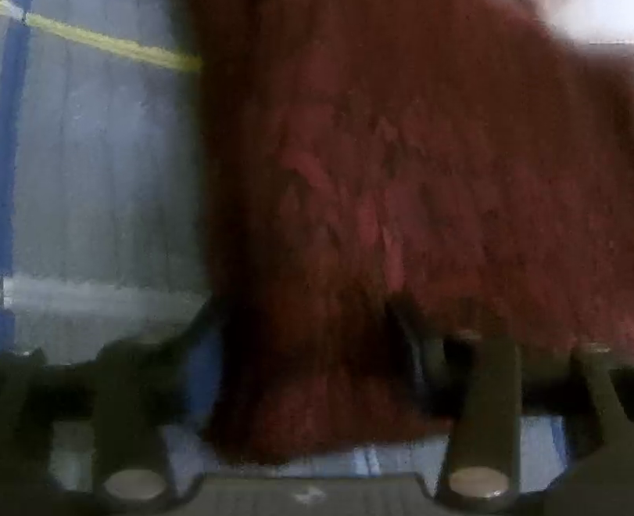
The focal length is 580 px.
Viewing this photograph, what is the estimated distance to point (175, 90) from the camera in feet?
0.664

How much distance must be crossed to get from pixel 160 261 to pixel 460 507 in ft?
0.402

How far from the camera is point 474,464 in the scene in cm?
6.6

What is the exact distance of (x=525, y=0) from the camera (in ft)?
1.599

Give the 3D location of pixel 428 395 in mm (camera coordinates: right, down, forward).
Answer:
(19, 24, 97)

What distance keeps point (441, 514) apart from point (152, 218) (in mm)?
133

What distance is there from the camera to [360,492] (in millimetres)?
63

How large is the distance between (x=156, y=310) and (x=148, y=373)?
68 mm

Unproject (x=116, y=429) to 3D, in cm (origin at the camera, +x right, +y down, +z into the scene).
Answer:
(-2.7, 2.4, 7.3)

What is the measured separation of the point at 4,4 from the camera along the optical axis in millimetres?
174

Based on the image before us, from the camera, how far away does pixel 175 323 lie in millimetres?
156

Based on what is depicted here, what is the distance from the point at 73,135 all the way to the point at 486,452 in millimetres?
152

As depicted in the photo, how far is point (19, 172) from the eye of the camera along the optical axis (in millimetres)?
150

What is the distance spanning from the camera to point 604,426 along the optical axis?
0.069m

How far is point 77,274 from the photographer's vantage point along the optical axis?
14.6cm

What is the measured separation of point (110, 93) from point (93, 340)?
90 millimetres

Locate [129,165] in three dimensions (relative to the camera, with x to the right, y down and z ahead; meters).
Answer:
(-0.059, -0.028, 0.174)
